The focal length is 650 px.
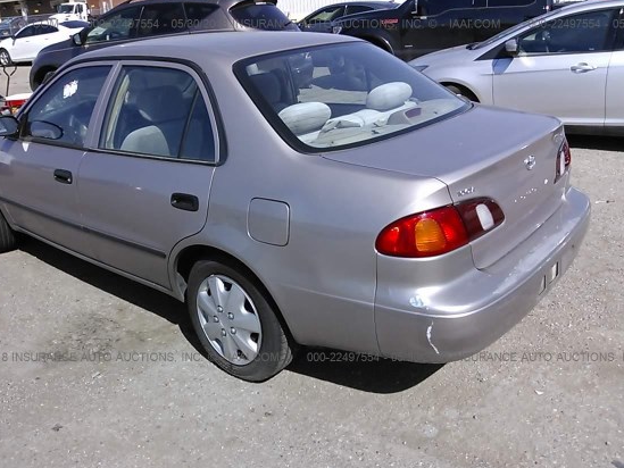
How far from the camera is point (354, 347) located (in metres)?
2.76

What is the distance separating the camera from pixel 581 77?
664cm

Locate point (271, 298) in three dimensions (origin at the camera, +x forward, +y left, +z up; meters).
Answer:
(2.94, 0.19, -0.29)

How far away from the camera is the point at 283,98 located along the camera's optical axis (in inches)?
124

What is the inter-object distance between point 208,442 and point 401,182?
144cm

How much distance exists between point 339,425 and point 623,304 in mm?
1949

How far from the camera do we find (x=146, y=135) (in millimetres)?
3479

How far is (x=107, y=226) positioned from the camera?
364 cm

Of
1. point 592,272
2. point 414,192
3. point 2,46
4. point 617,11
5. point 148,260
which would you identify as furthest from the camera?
point 2,46

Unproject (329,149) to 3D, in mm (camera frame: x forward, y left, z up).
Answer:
(2853, -75, 375)

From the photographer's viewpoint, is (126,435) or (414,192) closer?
(414,192)

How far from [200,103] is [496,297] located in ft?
5.48

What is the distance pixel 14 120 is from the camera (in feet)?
14.3

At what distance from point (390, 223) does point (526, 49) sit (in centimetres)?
537

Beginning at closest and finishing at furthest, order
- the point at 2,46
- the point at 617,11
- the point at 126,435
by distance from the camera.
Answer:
1. the point at 126,435
2. the point at 617,11
3. the point at 2,46

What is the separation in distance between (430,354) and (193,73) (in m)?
1.78

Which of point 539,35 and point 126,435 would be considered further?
point 539,35

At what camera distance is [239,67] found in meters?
3.14

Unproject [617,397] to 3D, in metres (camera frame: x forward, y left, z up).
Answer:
(3.02, -1.41, -0.75)

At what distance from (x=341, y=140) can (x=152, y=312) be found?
1826 mm

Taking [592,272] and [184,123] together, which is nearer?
[184,123]

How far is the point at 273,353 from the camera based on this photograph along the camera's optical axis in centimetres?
306

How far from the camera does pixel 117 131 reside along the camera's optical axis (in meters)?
3.62
